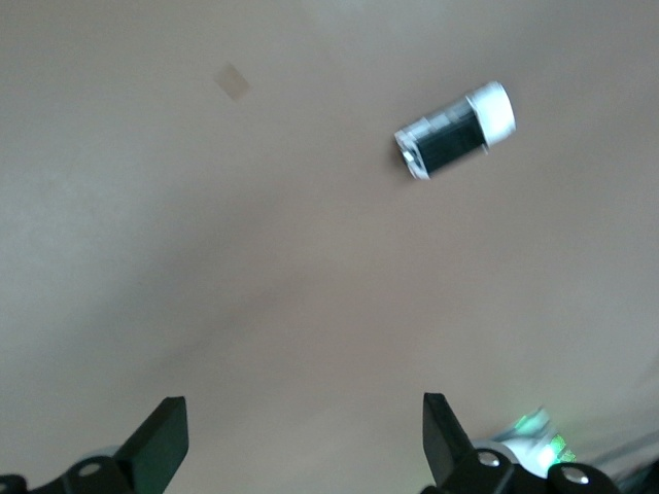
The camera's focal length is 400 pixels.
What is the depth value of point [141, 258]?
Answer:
18.1in
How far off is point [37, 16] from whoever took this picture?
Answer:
14.4in
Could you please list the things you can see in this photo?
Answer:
There are two black gripper fingers, a black and silver-white cylindrical object, a small tan square mark, and a shiny object with a green glow, all against a plain greyish-beige surface.
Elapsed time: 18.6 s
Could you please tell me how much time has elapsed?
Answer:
18.6 seconds
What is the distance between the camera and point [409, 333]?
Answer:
21.5in
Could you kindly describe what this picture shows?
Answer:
A robot gripper's black fingers reach in from the bottom edge over a plain greyish-beige surface, with a black and silver-white cylindrical object lying towards the upper right and a shiny, green-lit object near the right finger.
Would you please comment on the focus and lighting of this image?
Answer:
The image is somewhat soft and blurry, with uneven, muted lighting and a bright green glow near the lower right.
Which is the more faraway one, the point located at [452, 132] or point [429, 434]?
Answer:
The point located at [452, 132]
